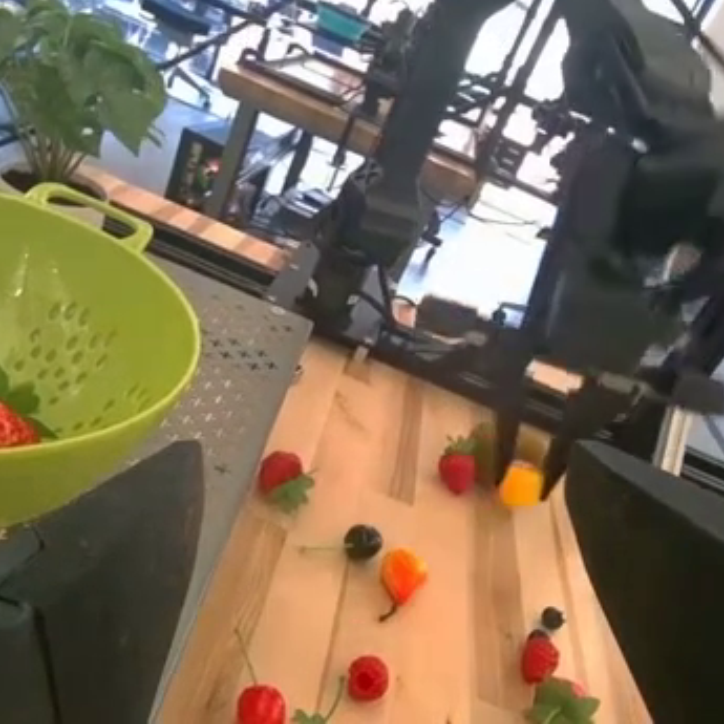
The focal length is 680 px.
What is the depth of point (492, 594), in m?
0.477
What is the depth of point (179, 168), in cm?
246.6
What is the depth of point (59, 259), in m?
0.267
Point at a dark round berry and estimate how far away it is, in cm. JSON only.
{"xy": [552, 620], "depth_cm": 46.7}
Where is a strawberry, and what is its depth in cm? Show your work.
Pixel: (460, 454)
Edge pixels: (457, 439), (457, 494)
Apparent size = 494 − 439 = 55 px
Physical size ≈ 4.9 cm
Depth = focal length × physical size / apparent size = 680 × 4.9 / 55 = 60.6 cm
